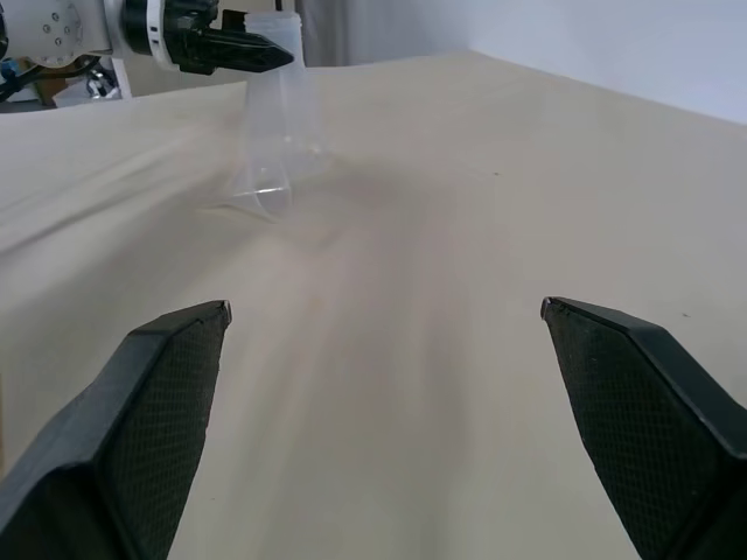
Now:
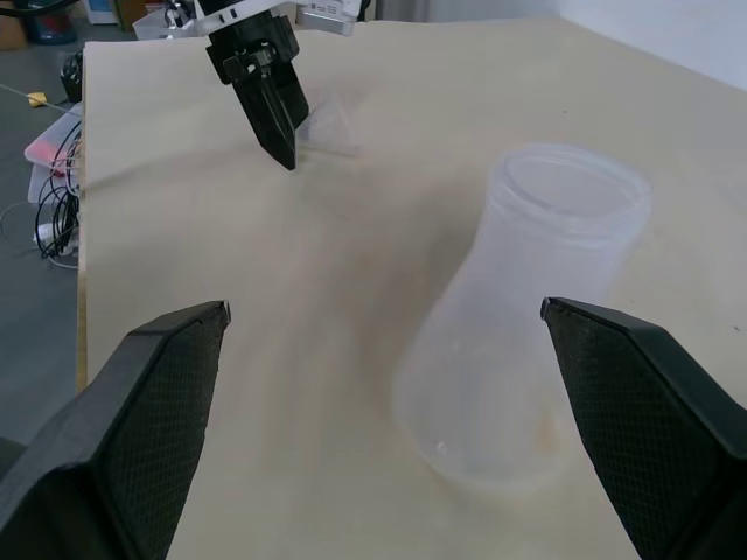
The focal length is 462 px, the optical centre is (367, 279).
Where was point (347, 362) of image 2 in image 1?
[283, 395]
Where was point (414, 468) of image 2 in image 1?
[357, 489]
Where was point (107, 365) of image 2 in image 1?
on the gripper
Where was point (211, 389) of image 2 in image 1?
on the gripper
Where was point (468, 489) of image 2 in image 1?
[413, 500]
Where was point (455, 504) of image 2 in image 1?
[401, 518]
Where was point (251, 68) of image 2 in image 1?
moved
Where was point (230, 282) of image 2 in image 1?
hidden
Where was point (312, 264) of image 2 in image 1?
[244, 307]
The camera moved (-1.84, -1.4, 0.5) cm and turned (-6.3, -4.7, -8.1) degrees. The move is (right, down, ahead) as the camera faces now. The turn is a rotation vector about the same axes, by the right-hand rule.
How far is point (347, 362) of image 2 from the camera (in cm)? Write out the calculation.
Same point in image 1: (283, 395)
Lens distortion: small
Corrected for the turn = (283, 395) rotated by (6.3, 4.7, 8.1) degrees = (311, 331)
Disparity in x = 311 − 347 = -36 px
Pixels from centre = 311 − 367 = -56 px
Depth = (focal length × move right − pixels from centre × move ahead) ÷ disparity = (462 × (-1.84) − (-56) × 0.5) ÷ (-36) = (-850.08 − (-28)) ÷ (-36) = -822.08 ÷ (-36) = 22.8 cm
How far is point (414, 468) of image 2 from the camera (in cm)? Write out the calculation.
Same point in image 1: (357, 489)
Lens distortion: small
Corrected for the turn = (357, 489) rotated by (6.3, 4.7, 8.1) degrees = (370, 430)
Disparity in x = 370 − 414 = -44 px
Pixels from centre = 370 − 367 = 3 px
Depth = (focal length × move right − pixels from centre × move ahead) ÷ disparity = (462 × (-1.84) − 3 × 0.5) ÷ (-44) = (-850.08 − 1.5) ÷ (-44) = -851.58 ÷ (-44) = 19.4 cm
